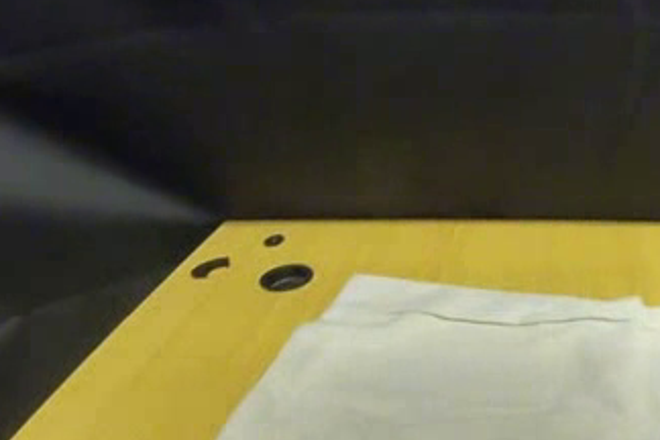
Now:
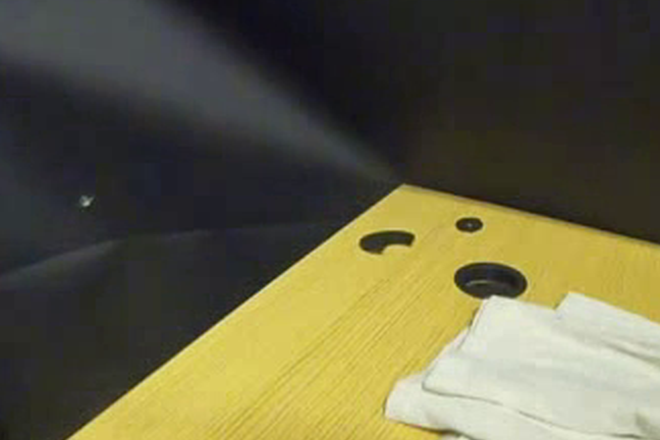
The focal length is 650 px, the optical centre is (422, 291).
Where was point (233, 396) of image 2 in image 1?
[110, 393]
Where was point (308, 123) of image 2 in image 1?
[141, 192]
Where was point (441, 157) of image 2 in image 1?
[244, 195]
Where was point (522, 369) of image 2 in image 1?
[303, 335]
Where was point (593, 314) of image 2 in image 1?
[369, 287]
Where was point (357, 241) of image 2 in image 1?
[189, 273]
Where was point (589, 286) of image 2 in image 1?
[363, 265]
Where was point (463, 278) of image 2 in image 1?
[267, 281]
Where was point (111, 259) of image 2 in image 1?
[19, 331]
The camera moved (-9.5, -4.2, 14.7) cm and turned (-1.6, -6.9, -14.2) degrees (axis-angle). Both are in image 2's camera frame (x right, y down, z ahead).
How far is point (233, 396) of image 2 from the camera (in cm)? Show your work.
Match in image 1: (110, 393)
Lens distortion: too large to triangulate
Estimated depth ≈ 33.0 cm
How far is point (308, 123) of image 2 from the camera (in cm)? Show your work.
Match in image 1: (141, 192)
Lens distortion: too large to triangulate
Estimated depth ≈ 55.4 cm
